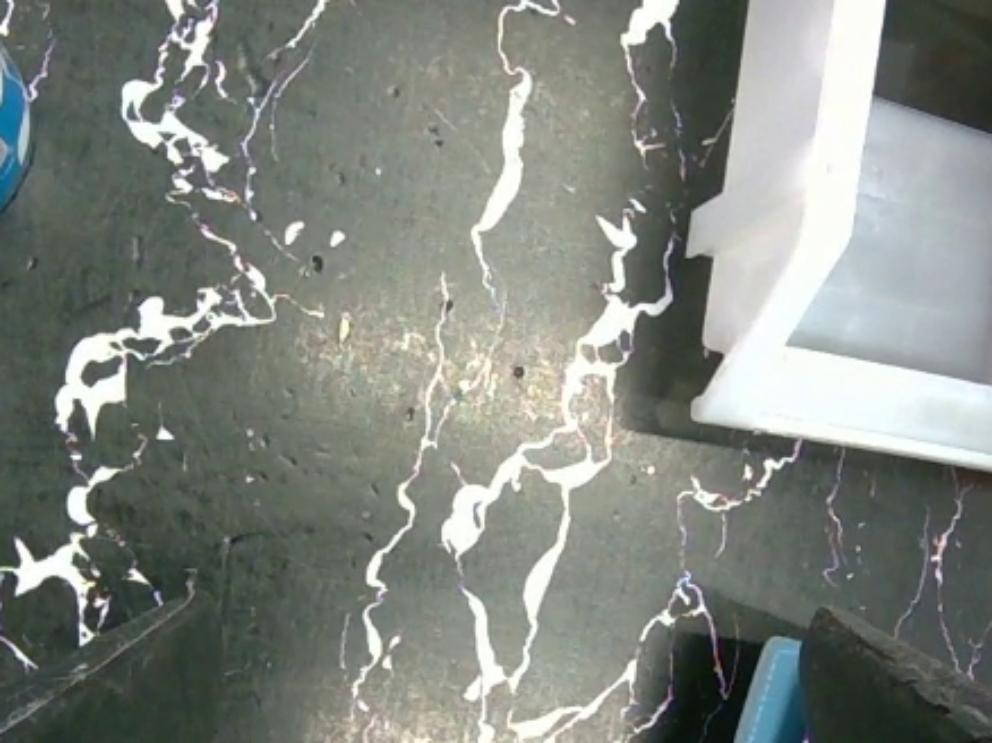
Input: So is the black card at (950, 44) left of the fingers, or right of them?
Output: Right.
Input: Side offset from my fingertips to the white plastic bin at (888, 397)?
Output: Right by 102 mm.
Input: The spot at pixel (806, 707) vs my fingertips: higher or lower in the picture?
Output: Lower.
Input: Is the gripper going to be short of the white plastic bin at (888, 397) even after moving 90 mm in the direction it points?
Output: Yes.
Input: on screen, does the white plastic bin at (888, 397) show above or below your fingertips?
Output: Above.
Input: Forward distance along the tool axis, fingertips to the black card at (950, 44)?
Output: 231 mm.
